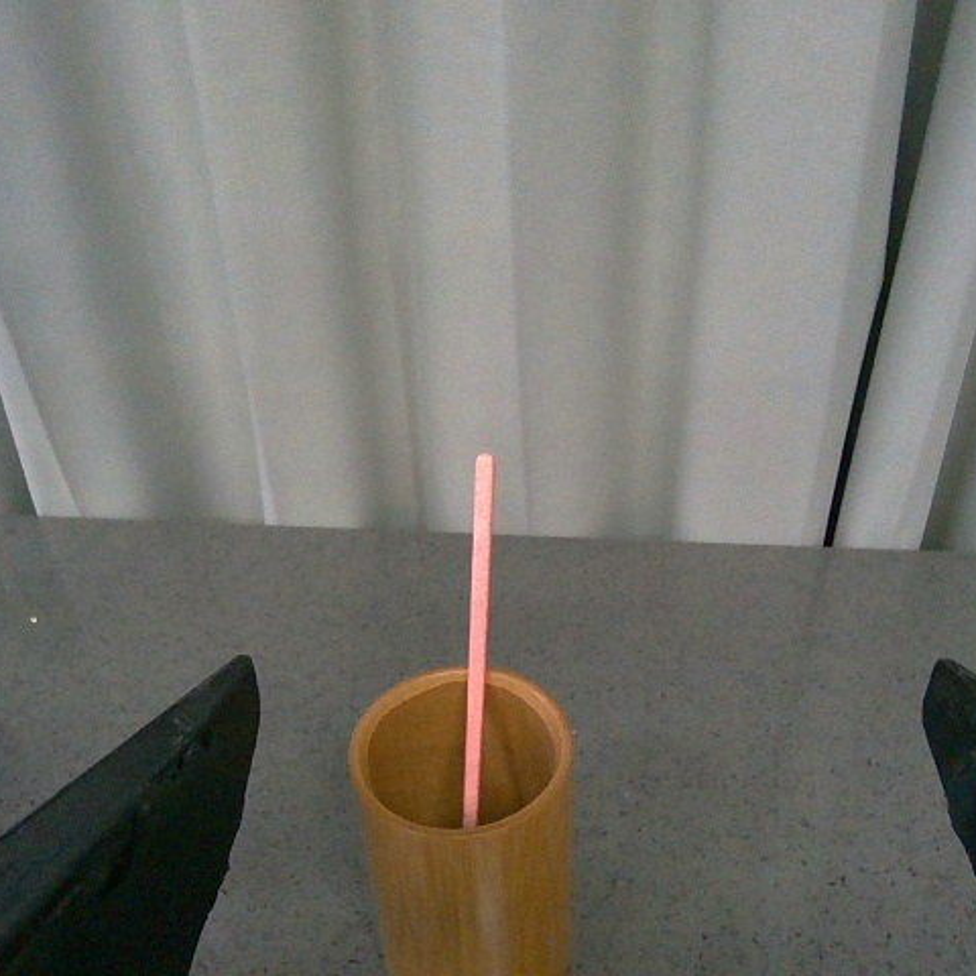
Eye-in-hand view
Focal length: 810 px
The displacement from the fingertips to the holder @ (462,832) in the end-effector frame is 2.3 cm left, 15.4 cm down and 9.6 cm forward.
